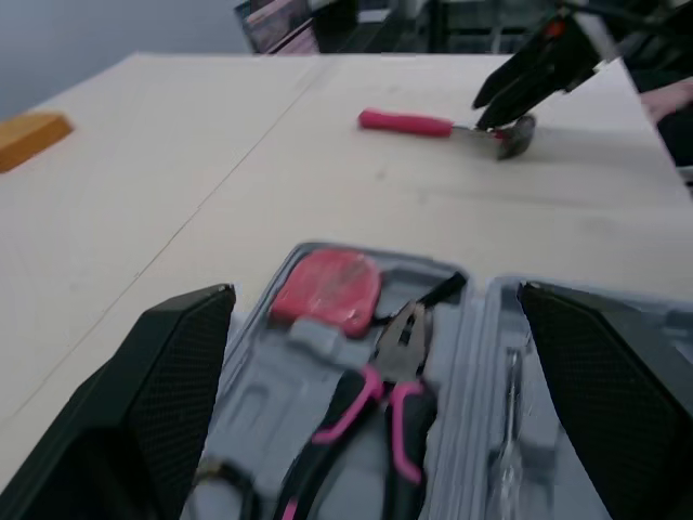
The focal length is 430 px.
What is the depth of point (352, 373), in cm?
21.2
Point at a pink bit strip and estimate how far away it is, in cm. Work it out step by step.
Pixel: (374, 387)
Edges: (328, 442), (378, 373)
Apparent size = √((378 − 328)² + (442 − 373)²) = 85 px
Physical size ≈ 4.0 cm
Depth = focal length × physical size / apparent size = 430 × 4.0 / 85 = 20.2 cm
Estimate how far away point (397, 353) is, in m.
0.216
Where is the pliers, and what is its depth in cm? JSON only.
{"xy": [391, 374], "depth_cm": 20.8}
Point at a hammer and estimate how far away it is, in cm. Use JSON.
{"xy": [513, 138], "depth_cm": 36.7}
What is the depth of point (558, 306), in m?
0.086
